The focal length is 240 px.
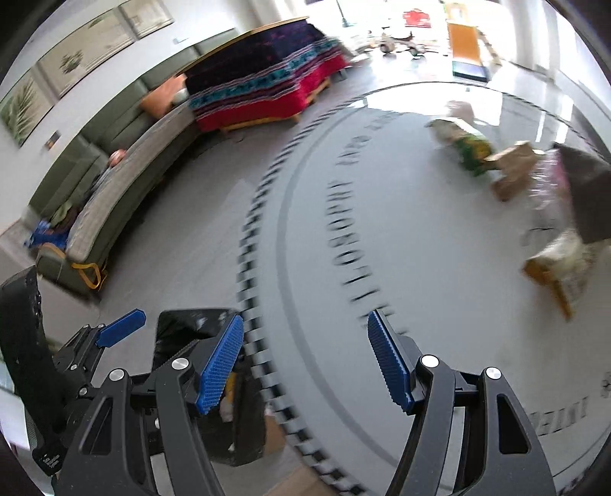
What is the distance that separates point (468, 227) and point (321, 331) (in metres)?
0.19

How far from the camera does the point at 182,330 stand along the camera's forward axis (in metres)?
0.54

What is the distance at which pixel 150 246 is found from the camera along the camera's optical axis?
1.19 m

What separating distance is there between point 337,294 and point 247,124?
162.4cm

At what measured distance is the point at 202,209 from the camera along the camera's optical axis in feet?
3.78

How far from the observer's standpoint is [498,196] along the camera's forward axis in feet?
0.66

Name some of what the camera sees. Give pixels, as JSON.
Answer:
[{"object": "yellowish torn packet", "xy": [557, 267]}, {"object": "clear pinkish plastic wrapper", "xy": [550, 183]}]

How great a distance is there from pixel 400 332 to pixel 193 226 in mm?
1156

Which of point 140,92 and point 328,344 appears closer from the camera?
point 328,344

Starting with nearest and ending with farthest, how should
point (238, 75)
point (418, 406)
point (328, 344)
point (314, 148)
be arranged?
point (418, 406) → point (328, 344) → point (314, 148) → point (238, 75)

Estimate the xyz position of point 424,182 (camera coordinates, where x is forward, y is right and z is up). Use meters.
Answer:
(0.252, 0.145, 0.092)

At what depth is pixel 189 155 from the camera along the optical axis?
66.02 inches

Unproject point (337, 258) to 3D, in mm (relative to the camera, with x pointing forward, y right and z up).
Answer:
(238, 32, 0)

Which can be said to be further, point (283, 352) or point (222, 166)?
point (222, 166)

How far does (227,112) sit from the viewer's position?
1.32 meters

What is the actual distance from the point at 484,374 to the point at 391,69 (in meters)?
2.46

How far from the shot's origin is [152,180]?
52.61 inches

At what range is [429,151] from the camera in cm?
27.6
